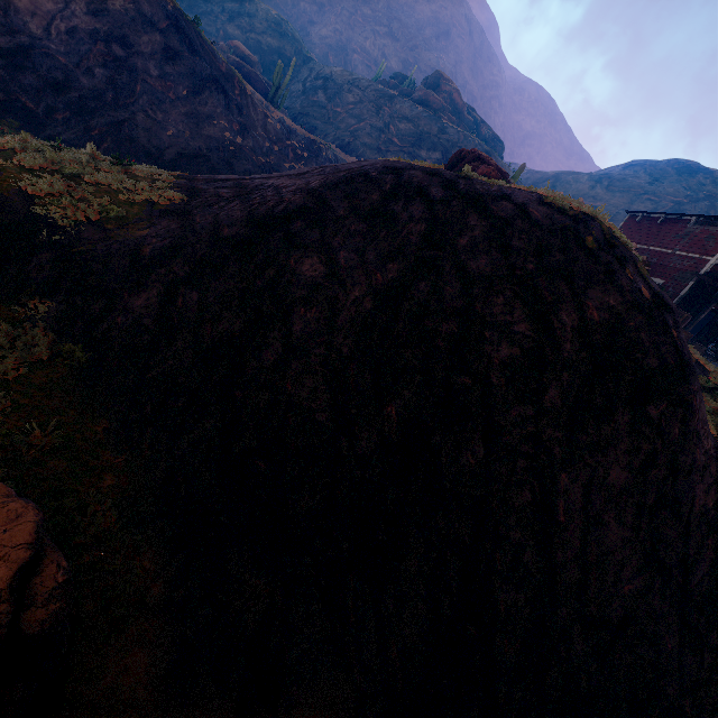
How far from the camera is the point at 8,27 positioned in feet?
56.9

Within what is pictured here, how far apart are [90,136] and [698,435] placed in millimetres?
26488

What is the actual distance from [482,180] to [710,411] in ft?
32.3

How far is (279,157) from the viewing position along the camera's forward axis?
28.8 meters

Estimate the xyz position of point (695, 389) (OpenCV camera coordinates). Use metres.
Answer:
(6.40, 0.59, 6.84)

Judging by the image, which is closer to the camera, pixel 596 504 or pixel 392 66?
pixel 596 504

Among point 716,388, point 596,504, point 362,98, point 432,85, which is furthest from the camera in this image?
point 432,85

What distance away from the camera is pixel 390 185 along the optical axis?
35.3 feet

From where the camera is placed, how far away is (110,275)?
8.05 metres

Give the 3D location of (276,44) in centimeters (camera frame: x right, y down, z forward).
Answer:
(-1243, -4744, 5412)

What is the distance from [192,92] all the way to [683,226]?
3095 centimetres

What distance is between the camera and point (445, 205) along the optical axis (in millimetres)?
9727

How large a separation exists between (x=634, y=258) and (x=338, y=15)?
8722 cm

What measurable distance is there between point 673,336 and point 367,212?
764 cm

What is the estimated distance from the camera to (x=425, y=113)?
153ft

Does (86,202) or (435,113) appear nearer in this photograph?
(86,202)

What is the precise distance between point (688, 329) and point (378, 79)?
186 ft

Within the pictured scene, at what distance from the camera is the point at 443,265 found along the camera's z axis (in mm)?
8414

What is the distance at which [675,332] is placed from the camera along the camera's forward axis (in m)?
7.41

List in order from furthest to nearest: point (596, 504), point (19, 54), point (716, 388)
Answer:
point (19, 54), point (716, 388), point (596, 504)

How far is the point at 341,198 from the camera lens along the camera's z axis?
10.6m

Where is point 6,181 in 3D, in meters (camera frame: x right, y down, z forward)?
(-8.33, -4.20, 8.48)

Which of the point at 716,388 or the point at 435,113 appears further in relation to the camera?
the point at 435,113
